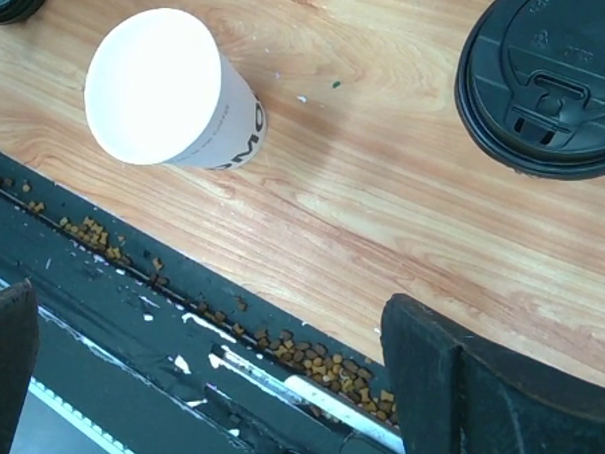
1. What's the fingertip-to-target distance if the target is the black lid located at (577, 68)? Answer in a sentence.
The distance separating the black lid located at (577, 68) from the fingertips is 18.6 cm.
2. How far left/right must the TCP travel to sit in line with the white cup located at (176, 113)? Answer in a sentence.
Measured sideways from the fingers, the position of the white cup located at (176, 113) is 2.5 cm left.
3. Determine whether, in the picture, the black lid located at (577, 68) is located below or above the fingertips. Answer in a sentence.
The black lid located at (577, 68) appears above the fingertips in the picture.
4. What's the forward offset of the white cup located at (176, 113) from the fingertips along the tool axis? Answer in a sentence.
Counting only the direction the gripper points, the white cup located at (176, 113) is ahead of the jaw tips by 16.6 cm.
